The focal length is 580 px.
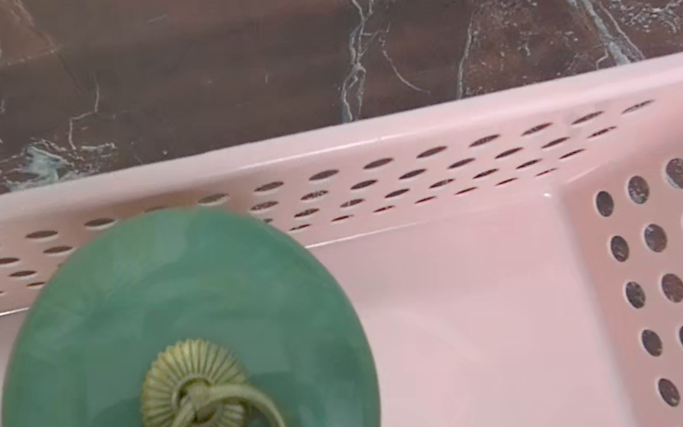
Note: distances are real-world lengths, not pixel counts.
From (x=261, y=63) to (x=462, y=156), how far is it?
9.8 cm

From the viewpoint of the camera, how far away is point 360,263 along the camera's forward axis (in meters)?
0.22

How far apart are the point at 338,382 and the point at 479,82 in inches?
6.41

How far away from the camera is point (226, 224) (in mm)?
125

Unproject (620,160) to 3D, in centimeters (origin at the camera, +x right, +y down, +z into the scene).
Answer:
(8.6, -1.6, 20.9)

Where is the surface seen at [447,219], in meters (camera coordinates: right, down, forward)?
(0.037, 0.002, 0.229)

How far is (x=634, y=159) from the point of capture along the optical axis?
0.676 feet

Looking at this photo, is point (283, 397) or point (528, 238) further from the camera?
point (528, 238)

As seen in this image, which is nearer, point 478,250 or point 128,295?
point 128,295

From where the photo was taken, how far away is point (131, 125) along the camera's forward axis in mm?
214

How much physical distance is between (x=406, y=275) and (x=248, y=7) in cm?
11.9

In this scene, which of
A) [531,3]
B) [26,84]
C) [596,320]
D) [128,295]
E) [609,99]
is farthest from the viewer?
[531,3]

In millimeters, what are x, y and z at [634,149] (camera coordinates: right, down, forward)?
(88, -19, 204)

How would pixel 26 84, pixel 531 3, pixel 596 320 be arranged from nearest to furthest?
pixel 26 84, pixel 596 320, pixel 531 3

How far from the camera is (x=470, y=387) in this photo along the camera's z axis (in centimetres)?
21.7

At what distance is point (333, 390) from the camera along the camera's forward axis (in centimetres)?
12.0

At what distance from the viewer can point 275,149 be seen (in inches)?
5.40

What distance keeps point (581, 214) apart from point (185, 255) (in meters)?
0.16

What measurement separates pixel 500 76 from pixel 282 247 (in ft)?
0.52

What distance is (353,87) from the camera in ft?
0.78

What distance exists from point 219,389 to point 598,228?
164 mm

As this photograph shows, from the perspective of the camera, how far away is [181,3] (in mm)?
231
